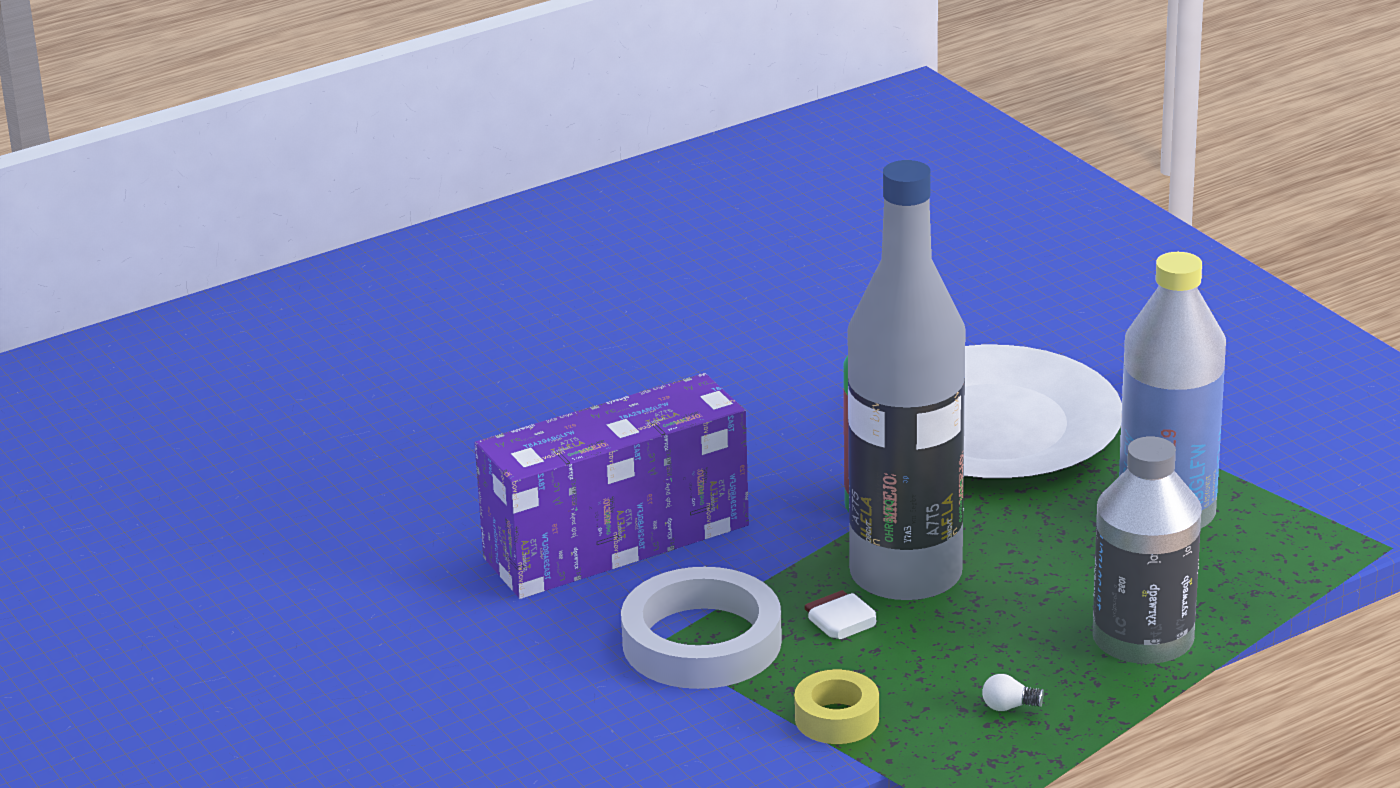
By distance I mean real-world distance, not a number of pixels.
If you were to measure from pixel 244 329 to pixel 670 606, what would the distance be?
51.6 cm

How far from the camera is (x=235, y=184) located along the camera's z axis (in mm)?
2604

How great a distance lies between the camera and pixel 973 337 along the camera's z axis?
8.303 feet

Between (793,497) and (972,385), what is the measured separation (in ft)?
0.63

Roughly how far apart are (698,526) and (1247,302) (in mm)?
522

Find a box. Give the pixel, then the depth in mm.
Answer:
(612, 484), 2244 mm

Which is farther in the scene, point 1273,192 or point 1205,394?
point 1273,192

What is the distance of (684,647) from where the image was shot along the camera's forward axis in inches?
84.87

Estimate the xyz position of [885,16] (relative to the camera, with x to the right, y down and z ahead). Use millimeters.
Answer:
(159, -324, 2888)

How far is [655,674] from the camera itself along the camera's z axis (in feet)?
7.10

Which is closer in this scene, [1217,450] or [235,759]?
[235,759]

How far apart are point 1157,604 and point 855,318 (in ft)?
0.87

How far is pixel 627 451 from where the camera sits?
7.341 feet

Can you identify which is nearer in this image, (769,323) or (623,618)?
(623,618)

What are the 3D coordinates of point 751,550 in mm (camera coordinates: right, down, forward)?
(35, 107, 2293)

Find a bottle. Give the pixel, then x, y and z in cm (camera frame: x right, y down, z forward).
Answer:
[1177, 377], at (31.7, -1.1, 222.9)

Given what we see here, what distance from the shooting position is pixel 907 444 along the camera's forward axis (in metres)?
2.17

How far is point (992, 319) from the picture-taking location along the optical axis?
255.3 centimetres

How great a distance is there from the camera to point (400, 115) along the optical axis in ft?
8.73
